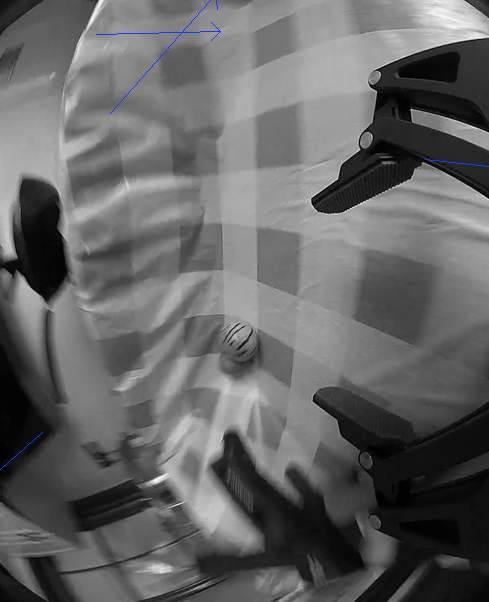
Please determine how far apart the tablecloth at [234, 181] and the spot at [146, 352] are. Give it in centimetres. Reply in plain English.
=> Straight line: 22.0 cm.
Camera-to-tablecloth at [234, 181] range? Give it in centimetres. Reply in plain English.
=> Looks like 23.2 cm.
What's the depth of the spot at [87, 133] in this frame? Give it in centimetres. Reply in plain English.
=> Around 15.1 cm.
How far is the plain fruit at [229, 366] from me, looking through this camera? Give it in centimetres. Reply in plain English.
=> It's 29.3 cm away.
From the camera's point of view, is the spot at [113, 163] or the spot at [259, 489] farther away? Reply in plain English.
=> That's the spot at [113, 163].
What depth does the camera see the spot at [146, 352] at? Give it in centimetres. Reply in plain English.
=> Depth: 27.7 cm.
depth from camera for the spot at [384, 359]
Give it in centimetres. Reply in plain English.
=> Estimated at 15.8 cm.
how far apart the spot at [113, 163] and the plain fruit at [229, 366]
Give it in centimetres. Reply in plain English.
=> It comes to 26.3 cm.
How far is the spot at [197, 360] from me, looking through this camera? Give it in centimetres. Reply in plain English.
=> Roughly 32.1 cm from the viewpoint.
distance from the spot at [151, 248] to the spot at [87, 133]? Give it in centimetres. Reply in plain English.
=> Approximately 14.3 cm.
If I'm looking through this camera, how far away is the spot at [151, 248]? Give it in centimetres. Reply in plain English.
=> About 24.0 cm from the camera.
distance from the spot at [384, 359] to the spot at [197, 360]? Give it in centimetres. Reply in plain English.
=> Close to 23.7 cm.
